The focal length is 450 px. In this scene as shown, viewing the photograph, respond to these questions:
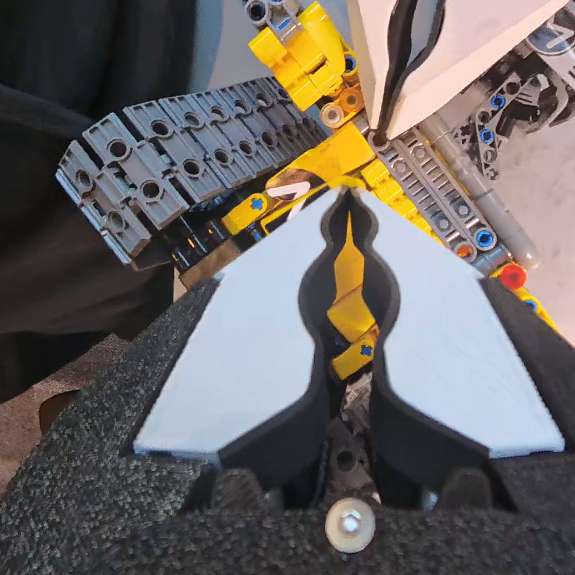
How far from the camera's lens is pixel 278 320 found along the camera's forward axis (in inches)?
3.44

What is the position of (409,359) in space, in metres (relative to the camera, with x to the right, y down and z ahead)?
(0.022, 0.012, 0.076)

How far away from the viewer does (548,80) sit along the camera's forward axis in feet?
0.466

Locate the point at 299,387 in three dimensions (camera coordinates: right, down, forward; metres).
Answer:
(0.003, 0.015, 0.075)

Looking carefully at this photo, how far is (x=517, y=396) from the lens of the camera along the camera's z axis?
0.069 metres

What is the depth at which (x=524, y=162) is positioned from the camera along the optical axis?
211mm

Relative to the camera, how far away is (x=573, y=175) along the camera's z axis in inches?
8.07

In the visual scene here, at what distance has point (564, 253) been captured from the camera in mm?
216

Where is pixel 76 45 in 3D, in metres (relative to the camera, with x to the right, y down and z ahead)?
(-0.089, -0.106, 0.197)

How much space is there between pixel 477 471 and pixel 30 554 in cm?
5.5

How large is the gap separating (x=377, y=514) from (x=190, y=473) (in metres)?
0.026

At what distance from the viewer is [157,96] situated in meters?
0.229

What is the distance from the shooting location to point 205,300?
0.308 feet

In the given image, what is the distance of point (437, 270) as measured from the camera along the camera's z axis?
9.4 centimetres
